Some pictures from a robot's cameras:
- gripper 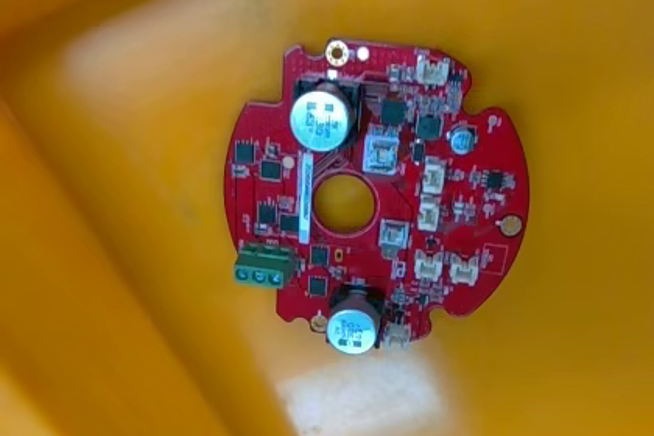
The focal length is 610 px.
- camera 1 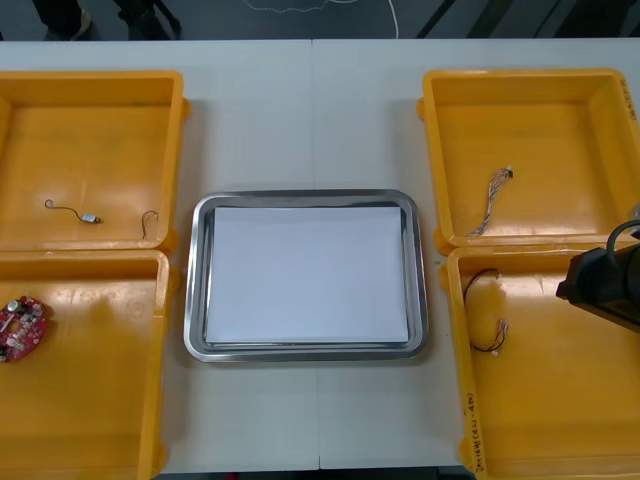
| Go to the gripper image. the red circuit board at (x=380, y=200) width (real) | 0.09 m |
